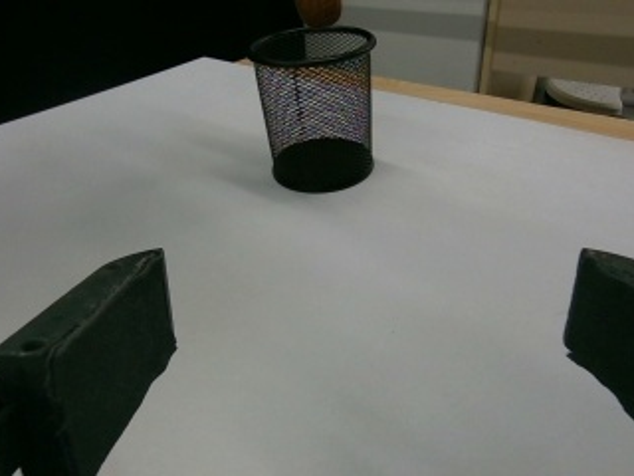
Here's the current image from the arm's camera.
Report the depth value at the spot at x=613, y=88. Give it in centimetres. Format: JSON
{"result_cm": 169.8}
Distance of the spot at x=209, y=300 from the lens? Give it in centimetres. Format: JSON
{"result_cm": 24.5}
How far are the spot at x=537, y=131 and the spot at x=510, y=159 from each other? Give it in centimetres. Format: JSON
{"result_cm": 6.1}
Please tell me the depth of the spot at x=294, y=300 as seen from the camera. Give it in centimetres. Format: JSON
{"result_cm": 23.9}
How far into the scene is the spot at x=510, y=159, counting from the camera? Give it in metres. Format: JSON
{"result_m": 0.338}
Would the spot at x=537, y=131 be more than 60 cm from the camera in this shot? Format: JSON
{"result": false}
